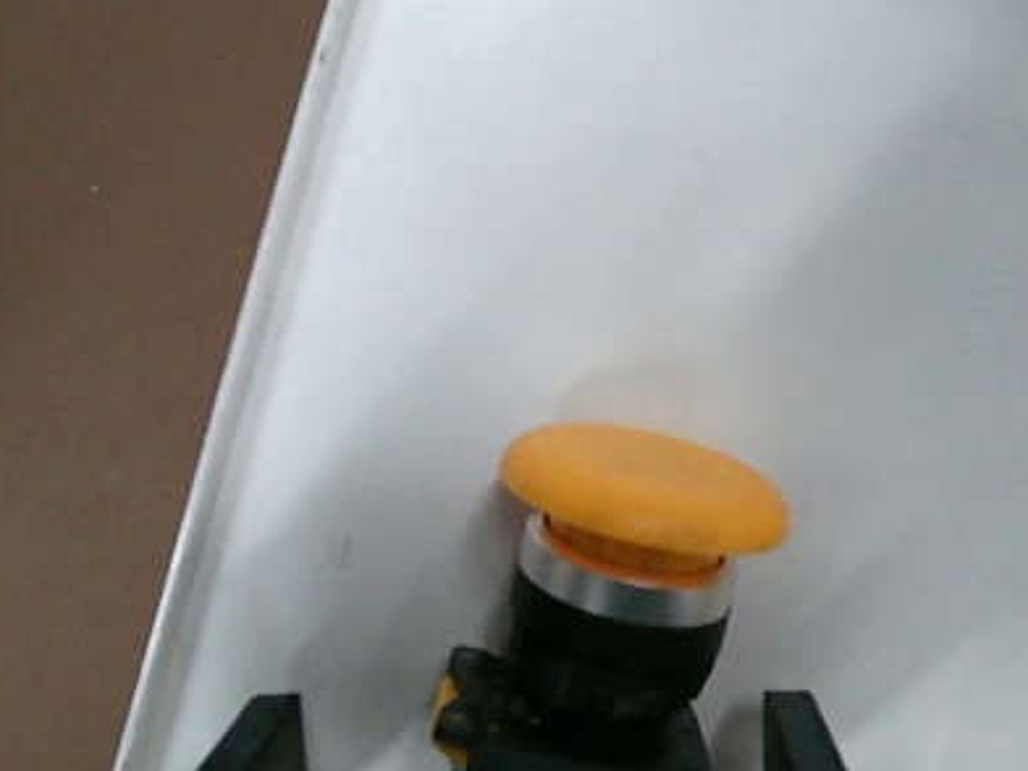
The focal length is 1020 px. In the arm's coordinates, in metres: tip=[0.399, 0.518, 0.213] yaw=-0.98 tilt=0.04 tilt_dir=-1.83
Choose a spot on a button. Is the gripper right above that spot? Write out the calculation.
Button: at (604, 711)
Spot straight below the gripper: (532, 727)
Error right in the image: about 0.010 m
Error up in the image: about 0.021 m
Image right, in the arm's axes = (cos(yaw), sin(yaw)) = (cos(-0.98), sin(-0.98)) = (0.557, -0.830)
Image up, in the arm's axes = (-sin(yaw), cos(yaw)) = (0.830, 0.557)
Move = error right * image right + error up * image up = 0.010 * (0.557, -0.830) + 0.021 * (0.830, 0.557) = (0.023, 0.003) m
Target = tip + move = (0.399, 0.518) + (0.023, 0.003) = (0.422, 0.521) m
Length of the move = sqrt(0.023^2 + 0.003^2) = 0.023 m
Lined up (within 0.02 m)? 0.023 >= 0.02, so no
